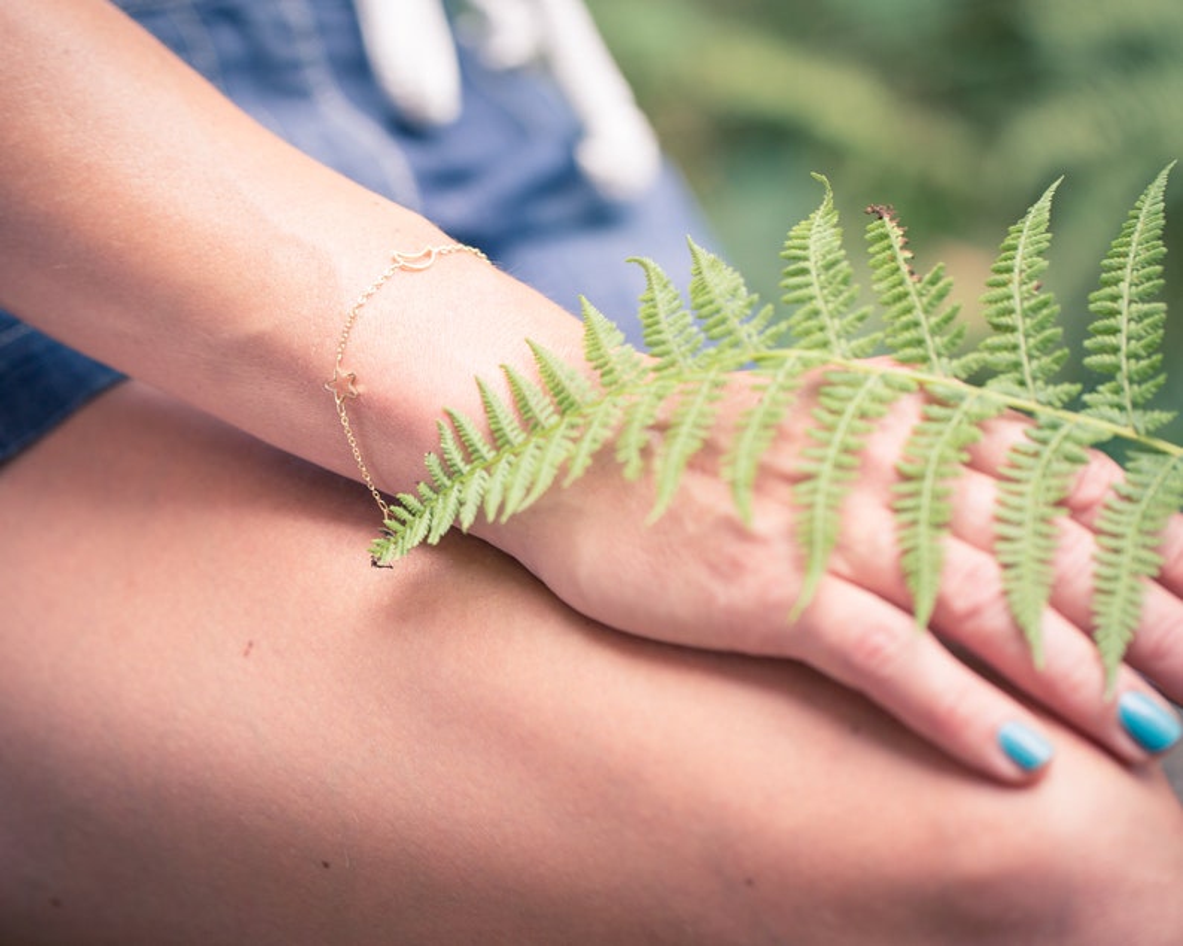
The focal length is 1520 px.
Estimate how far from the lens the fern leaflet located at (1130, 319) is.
The camera is 30.7 cm from the fern leaflet located at (1130, 319).
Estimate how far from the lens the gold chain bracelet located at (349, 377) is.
The camera is 33.4 cm from the gold chain bracelet located at (349, 377).
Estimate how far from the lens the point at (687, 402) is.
The camera is 30.1 cm from the point at (687, 402).
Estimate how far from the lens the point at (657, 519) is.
The camera is 31.5 cm from the point at (657, 519).
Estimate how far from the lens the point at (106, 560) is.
The camera is 35.0 cm from the point at (106, 560).
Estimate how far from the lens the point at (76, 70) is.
The camera is 33.2 cm from the point at (76, 70).
